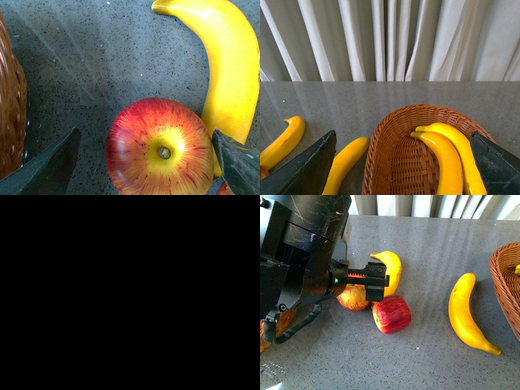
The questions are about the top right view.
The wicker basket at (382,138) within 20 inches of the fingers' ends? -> Yes.
